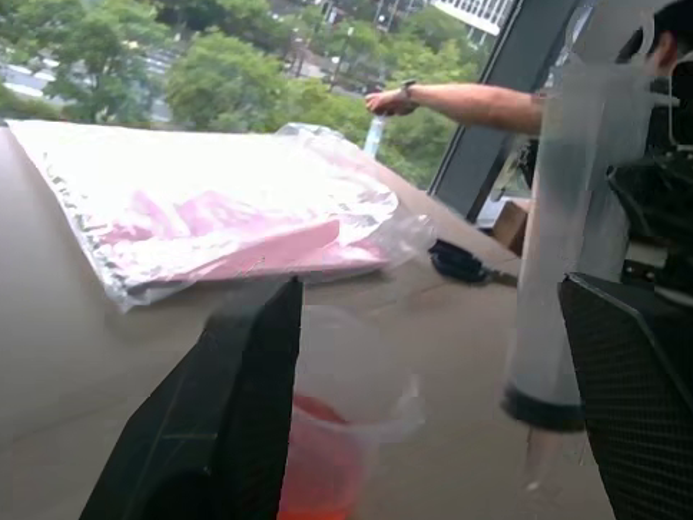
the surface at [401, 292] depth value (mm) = 602
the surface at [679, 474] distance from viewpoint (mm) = 61
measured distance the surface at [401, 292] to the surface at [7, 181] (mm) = 375
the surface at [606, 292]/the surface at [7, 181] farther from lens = surface at [7, 181]
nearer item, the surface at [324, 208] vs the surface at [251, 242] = surface at [251, 242]
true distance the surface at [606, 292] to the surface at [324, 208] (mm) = 572
